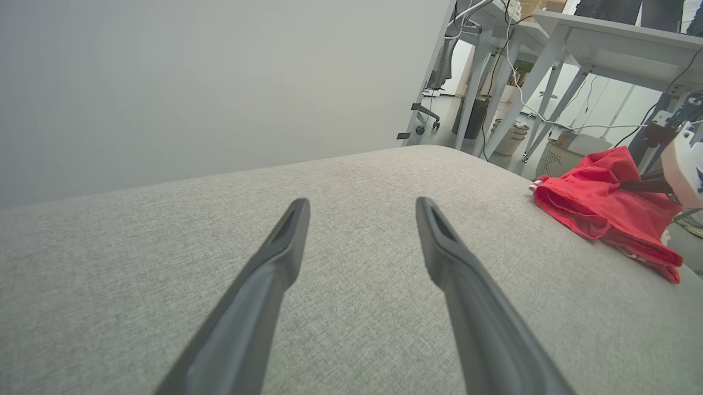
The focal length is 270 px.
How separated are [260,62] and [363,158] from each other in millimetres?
252

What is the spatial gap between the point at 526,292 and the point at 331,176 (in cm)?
21.2

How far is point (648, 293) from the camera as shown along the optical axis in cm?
24.6

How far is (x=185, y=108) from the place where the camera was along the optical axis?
1.369 ft

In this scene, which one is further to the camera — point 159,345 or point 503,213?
point 503,213

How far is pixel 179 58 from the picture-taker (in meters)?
0.381

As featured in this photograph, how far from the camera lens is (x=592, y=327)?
185 mm

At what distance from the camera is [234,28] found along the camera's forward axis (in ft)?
1.341

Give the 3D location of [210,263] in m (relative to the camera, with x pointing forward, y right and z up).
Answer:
(0.158, -0.084, -0.045)

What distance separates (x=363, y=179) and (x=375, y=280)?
0.528 feet

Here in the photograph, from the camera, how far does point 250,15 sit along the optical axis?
0.414 metres

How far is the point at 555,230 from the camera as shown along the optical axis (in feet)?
1.015

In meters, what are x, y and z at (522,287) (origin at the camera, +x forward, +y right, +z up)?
(0.204, 0.133, -0.077)

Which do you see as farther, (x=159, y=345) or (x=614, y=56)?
(x=614, y=56)

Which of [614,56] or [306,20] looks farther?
[614,56]

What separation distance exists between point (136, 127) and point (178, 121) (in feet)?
0.188

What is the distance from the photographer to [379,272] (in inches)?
7.13
